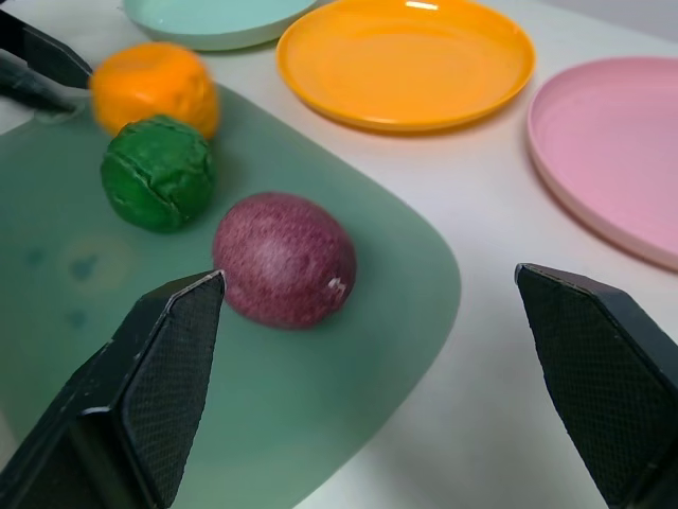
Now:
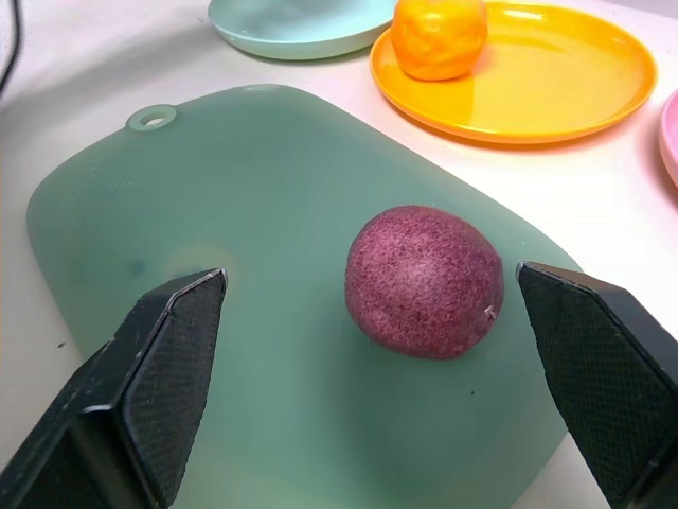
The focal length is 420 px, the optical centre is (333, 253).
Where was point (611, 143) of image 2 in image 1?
[492, 128]
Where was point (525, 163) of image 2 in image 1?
[412, 148]
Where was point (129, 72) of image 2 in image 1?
hidden
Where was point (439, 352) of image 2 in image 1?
[289, 322]
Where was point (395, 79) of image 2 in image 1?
[300, 69]
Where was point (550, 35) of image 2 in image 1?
[450, 25]
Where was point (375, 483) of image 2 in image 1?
[234, 440]
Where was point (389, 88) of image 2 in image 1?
[293, 78]
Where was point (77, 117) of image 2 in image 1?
out of view
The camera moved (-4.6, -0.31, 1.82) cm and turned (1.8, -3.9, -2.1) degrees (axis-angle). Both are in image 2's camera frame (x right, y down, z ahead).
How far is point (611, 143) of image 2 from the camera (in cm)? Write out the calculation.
Same point in image 1: (492, 128)
Lens distortion: small
Corrected for the turn = (492, 128) rotated by (-1.8, 3.9, 2.1) degrees = (528, 145)
Disparity in x = 528 - 611 = -83 px
Pixels from centre = 528 - 333 = 195 px
Depth = (focal length · move right - pixels from centre · move ahead) / disparity = (420 · (-4.6) - 195 · 1.82) / (-83) = (-1932 - 354.9) / (-83) = -2286.9 / (-83) = 27.6 cm
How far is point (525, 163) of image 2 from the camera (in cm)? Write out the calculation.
Same point in image 1: (412, 148)
Lens distortion: small
Corrected for the turn = (412, 148) rotated by (-1.8, 3.9, 2.1) degrees = (445, 164)
Disparity in x = 445 - 525 = -80 px
Pixels from centre = 445 - 333 = 112 px
Depth = (focal length · move right - pixels from centre · move ahead) / disparity = (420 · (-4.6) - 112 · 1.82) / (-80) = (-1932 - 203.84) / (-80) = -2135.84 / (-80) = 26.7 cm
